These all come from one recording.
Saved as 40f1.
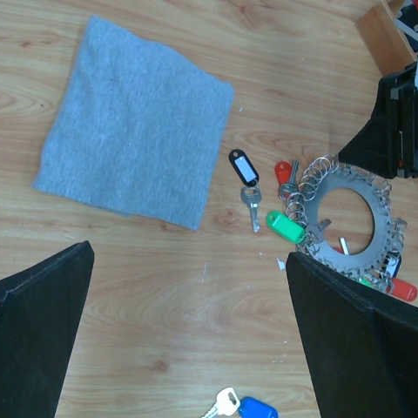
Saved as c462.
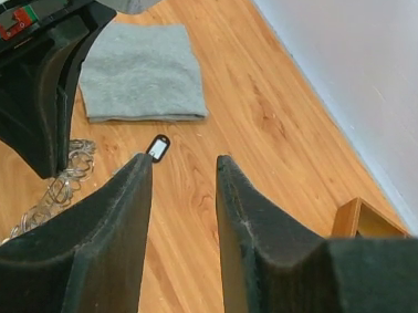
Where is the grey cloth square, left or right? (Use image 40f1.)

Left

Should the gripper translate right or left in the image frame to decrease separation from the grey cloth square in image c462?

Left

